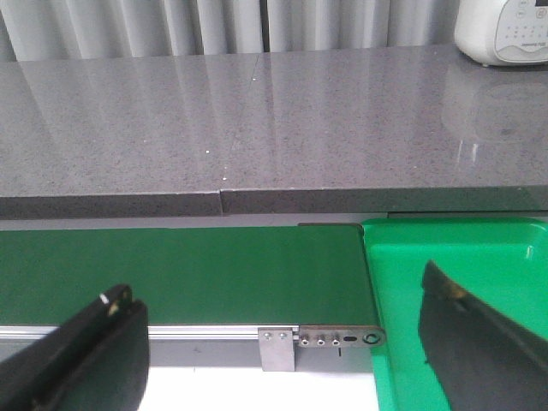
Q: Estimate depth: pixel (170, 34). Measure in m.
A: 1.083 metres.
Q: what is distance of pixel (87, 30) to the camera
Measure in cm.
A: 108.9 centimetres.
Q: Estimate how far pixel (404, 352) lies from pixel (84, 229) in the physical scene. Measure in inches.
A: 15.9 inches.
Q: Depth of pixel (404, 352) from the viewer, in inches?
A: 17.7 inches.
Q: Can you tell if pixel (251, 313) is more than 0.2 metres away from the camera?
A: Yes.
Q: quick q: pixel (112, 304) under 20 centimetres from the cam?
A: Yes.
